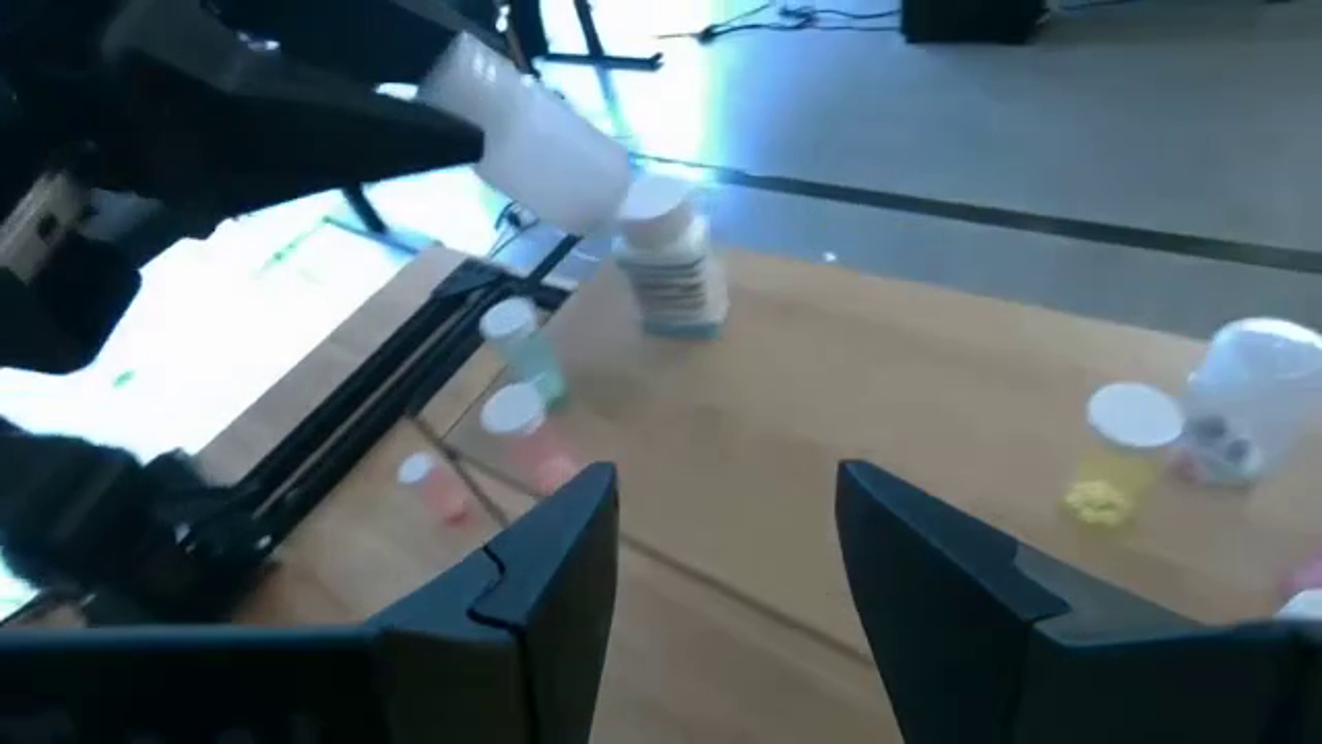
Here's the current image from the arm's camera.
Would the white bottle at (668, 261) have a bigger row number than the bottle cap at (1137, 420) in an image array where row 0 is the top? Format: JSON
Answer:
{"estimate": "no"}
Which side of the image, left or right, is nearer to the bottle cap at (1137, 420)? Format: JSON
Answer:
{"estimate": "right"}
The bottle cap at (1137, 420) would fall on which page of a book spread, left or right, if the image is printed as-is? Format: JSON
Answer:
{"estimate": "right"}
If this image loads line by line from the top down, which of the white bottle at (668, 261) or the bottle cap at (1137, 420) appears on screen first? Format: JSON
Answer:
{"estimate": "the white bottle"}
